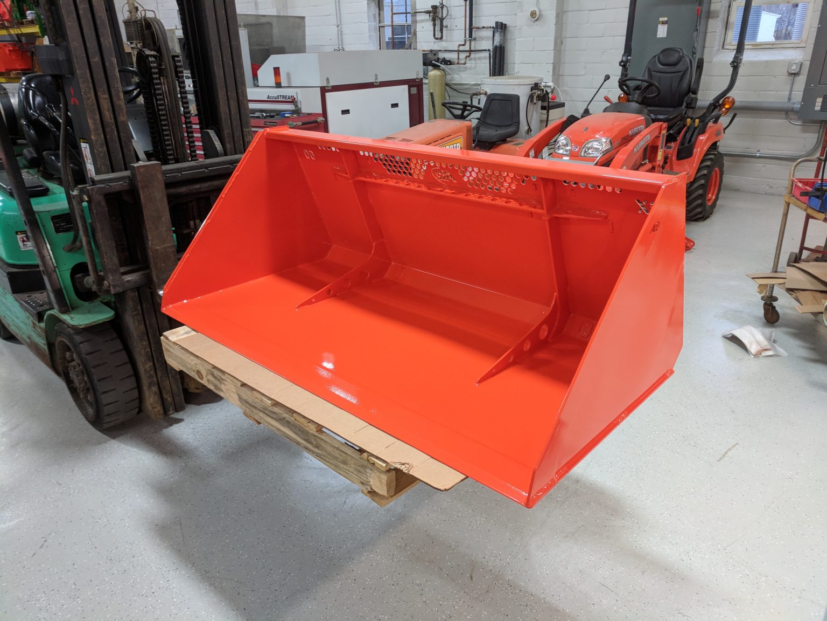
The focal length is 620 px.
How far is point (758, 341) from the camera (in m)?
3.373
